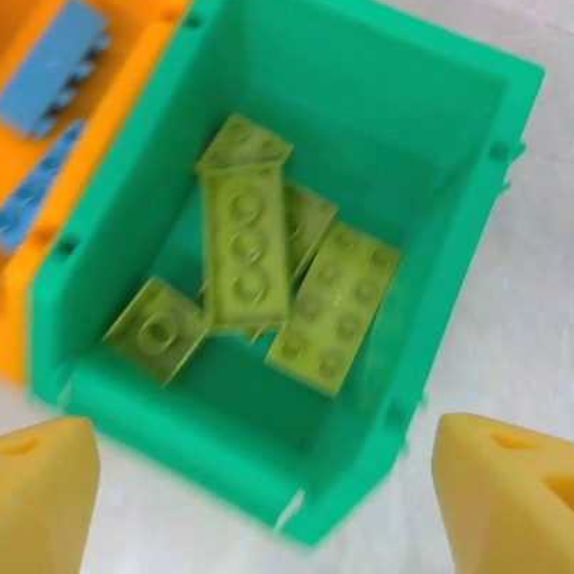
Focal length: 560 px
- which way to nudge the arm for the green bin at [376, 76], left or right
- Right
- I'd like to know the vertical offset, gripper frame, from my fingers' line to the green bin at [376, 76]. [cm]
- Up 3.2 cm
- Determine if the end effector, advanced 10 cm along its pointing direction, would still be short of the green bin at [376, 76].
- Yes
